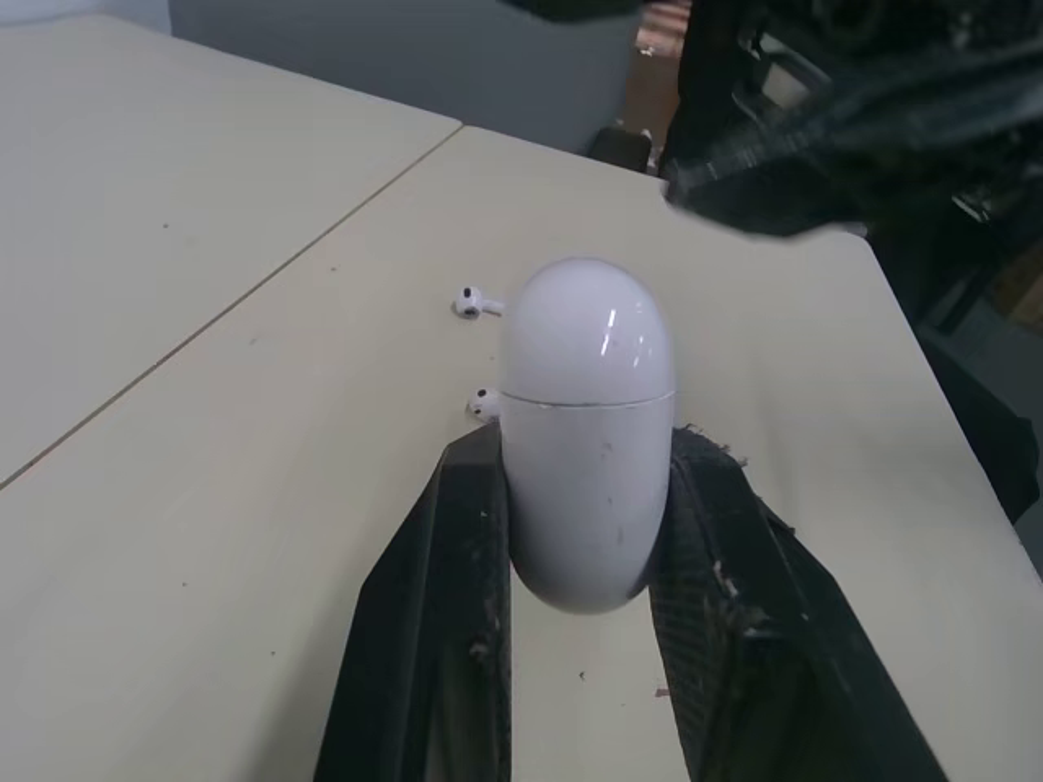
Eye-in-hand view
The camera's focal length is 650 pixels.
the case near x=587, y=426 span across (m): 0.020
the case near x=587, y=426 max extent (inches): 1.6
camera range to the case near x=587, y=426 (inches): 2.8
